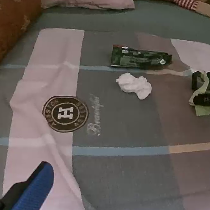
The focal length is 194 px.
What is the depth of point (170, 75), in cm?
45.4
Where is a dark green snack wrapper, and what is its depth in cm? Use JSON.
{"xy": [141, 57], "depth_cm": 42.9}
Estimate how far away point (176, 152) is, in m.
0.313
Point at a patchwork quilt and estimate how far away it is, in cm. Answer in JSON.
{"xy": [108, 145], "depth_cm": 29.9}
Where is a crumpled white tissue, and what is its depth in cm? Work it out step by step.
Location: (134, 85)
Opposite edges: (118, 77), (150, 92)
Apparent span = √((150 - 118)² + (92 - 77)²) = 35 px
Physical span ≈ 7.0 cm
Depth = focal length × physical span / apparent span = 194 × 7.0 / 35 = 38.8 cm
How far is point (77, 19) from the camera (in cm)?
58.1
